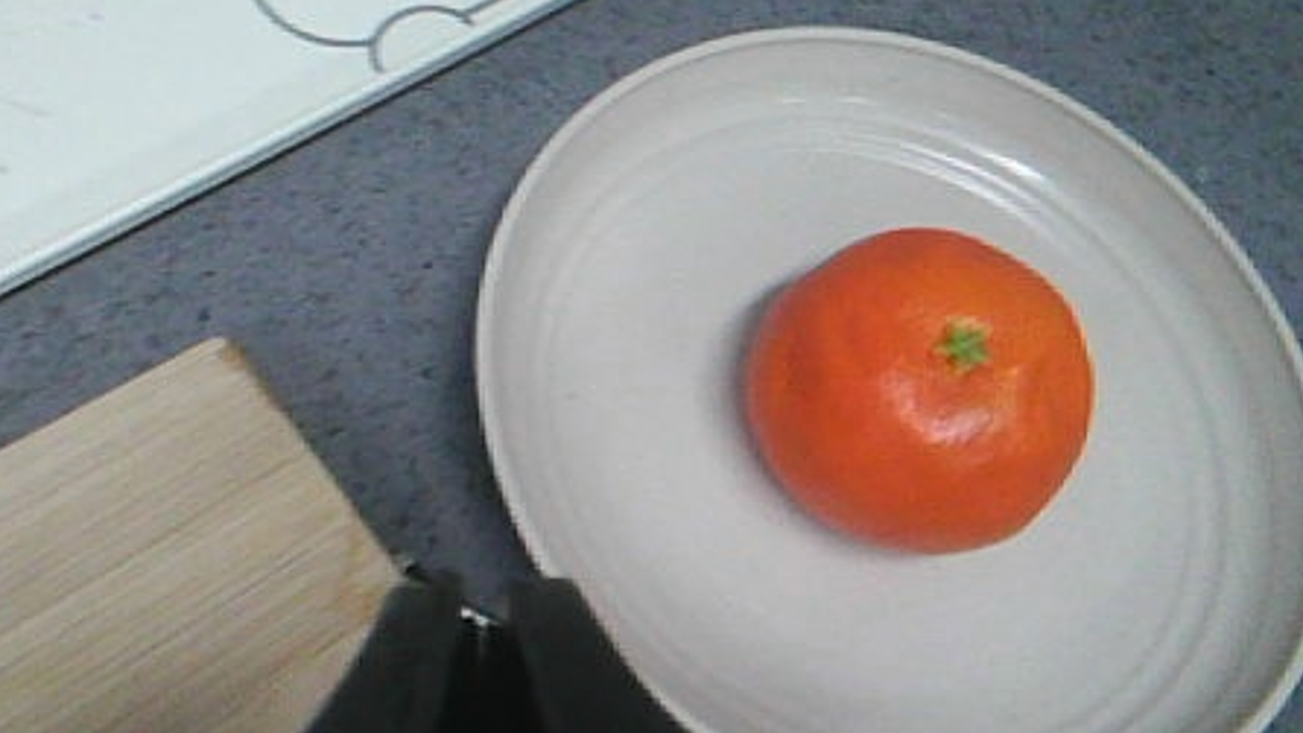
> Considering only the vertical axis of the image, is the plate at pixel <1041, 684> down or up from the orange at pixel <918, 372>?
down
> In the robot's view, is the orange at pixel <918, 372> narrower than 4 centimeters? Write 1 for yes and 0 for no.
0
> Camera stays still; the plate at pixel <1041, 684> moves. Right or left to be horizontally centred?
left
